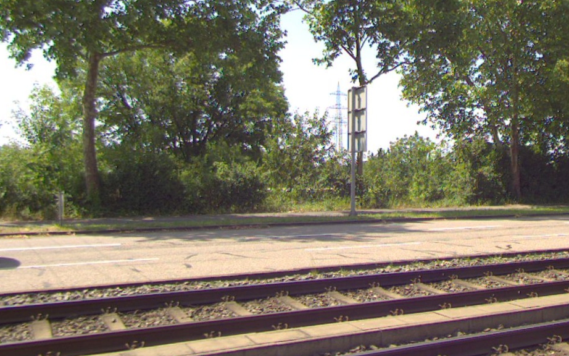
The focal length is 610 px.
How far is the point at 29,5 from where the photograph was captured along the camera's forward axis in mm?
21354

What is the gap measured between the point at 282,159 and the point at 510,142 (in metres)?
13.9

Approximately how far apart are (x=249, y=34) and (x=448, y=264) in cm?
1432

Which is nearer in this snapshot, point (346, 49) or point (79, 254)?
point (79, 254)

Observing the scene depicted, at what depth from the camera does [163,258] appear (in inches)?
417

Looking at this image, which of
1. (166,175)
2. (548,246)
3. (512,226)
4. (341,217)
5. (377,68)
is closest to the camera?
(548,246)

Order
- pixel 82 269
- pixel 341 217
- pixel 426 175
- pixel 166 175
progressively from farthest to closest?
pixel 426 175
pixel 166 175
pixel 341 217
pixel 82 269

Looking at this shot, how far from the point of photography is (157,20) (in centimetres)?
2313

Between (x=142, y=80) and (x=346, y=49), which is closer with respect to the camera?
(x=346, y=49)

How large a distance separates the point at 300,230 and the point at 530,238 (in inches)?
234

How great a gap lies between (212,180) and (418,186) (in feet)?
55.8

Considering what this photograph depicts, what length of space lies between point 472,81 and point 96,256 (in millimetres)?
30924

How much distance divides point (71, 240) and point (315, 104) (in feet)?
60.3

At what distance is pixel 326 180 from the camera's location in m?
28.5

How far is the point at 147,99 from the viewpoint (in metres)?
54.9

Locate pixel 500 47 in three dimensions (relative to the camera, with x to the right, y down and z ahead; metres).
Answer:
(13.04, -7.54, 35.24)

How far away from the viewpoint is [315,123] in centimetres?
3099

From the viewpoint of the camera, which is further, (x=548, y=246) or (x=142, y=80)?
(x=142, y=80)

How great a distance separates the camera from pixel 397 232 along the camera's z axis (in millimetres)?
15518

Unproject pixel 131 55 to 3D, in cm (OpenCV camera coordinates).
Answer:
(-1291, -1009, 5343)

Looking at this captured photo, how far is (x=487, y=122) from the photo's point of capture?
36.6 metres

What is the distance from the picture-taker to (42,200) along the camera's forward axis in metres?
11.3

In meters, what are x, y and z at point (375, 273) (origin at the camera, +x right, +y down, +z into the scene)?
(1.24, 1.24, 8.18)
